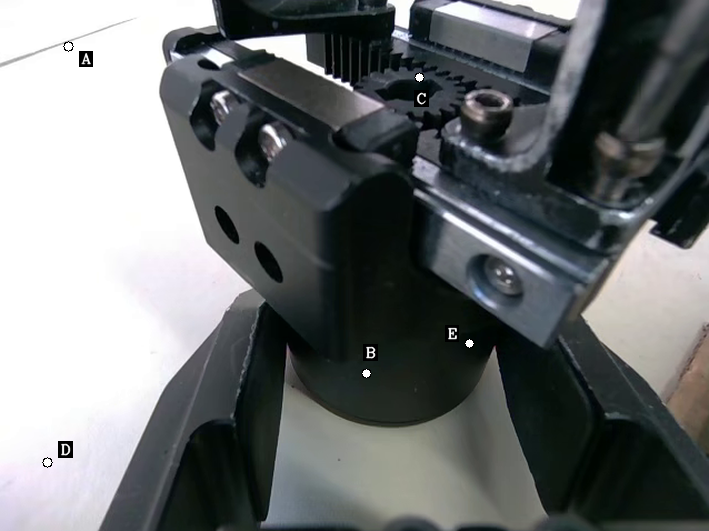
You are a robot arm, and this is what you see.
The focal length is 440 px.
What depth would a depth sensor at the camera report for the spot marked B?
~3.0 inches
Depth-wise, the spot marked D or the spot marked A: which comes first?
The spot marked D
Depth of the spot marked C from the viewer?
~2.7 inches
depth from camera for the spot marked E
~3.1 inches
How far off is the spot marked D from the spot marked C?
~4.0 inches
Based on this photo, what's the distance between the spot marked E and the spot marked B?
~0.7 inches
